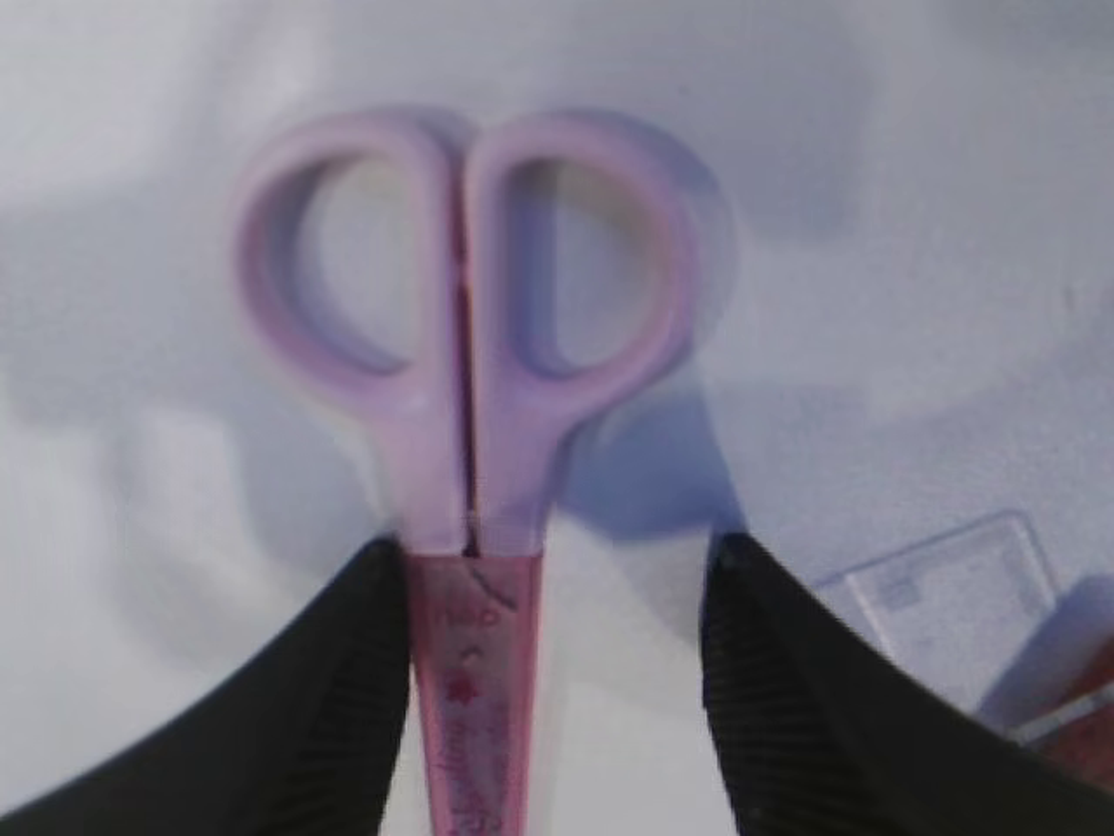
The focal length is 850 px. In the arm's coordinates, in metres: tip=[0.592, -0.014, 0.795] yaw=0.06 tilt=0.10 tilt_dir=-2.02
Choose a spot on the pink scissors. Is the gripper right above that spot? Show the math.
Pink scissors: pixel (465, 364)
Where the gripper would land: (551, 563)
Gap right in the picture ≈ -0.011 m
Gap up in the picture ≈ 0.032 m
Picture right, in the arm's axes = (cos(yaw), sin(yaw)) = (cos(0.06), sin(0.06)) = (0.998, 0.060)
Picture up, in the arm's axes = (-sin(yaw), cos(yaw)) = (-0.060, 0.998)
Move = gap right × picture right + gap up × picture up = -0.011 × (0.998, 0.060) + 0.032 × (-0.060, 0.998) = (-0.013, 0.031) m
Goal = tip + move = (0.592, -0.014) + (-0.013, 0.031) = (0.579, 0.017) m
Distance to move = √((-0.013)² + 0.031²) = 0.034 m
Lined up (within 0.02 m)? 0.034 ≥ 0.02, so no
